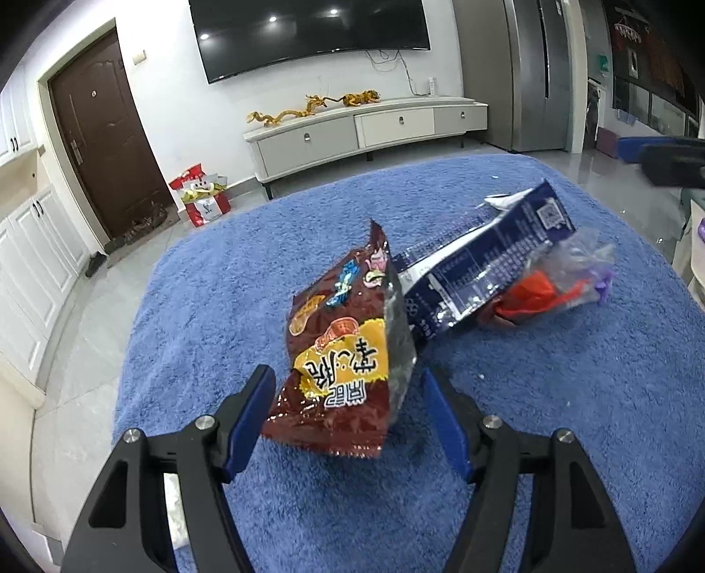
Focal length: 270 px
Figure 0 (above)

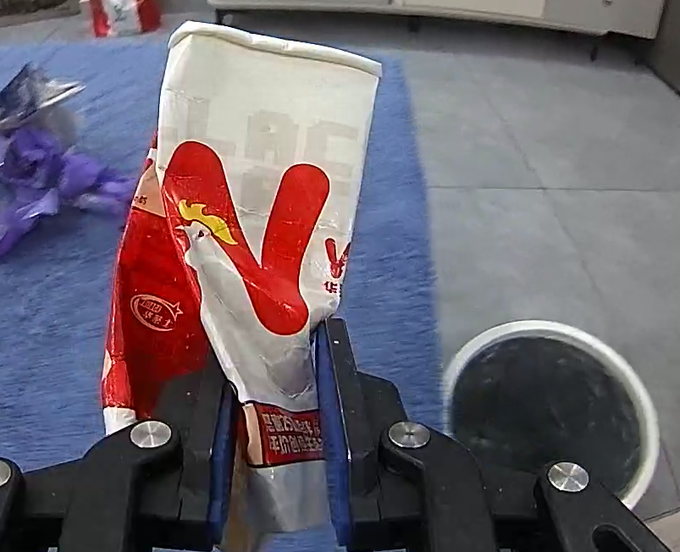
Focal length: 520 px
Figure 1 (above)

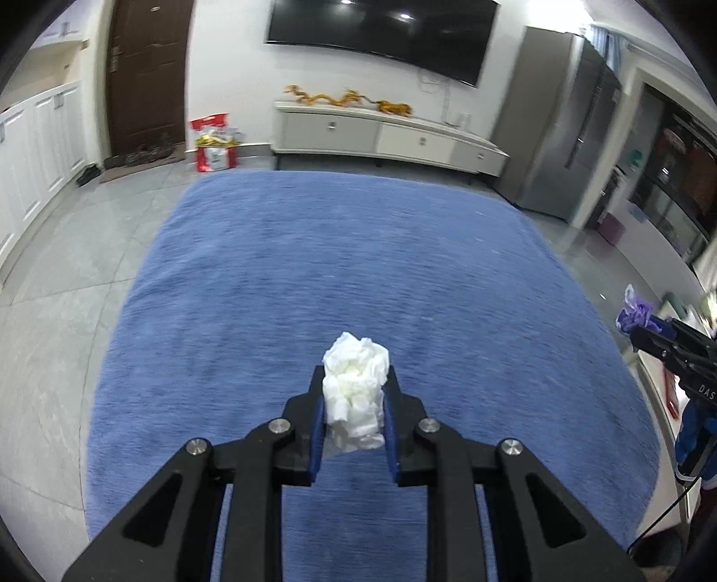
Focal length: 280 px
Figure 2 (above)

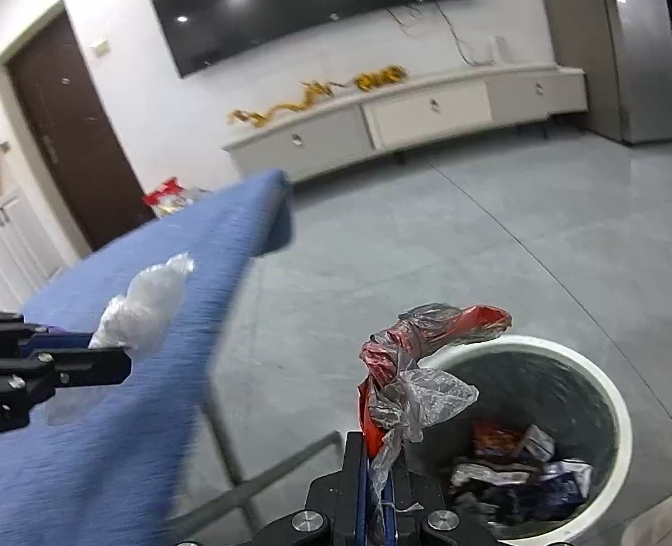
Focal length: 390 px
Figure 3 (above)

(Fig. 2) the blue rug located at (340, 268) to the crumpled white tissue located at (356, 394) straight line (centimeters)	17.8
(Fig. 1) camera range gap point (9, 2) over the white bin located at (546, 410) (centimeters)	124.6
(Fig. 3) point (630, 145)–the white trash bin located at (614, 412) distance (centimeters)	184.4
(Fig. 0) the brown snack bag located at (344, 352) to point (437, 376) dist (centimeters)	4.5
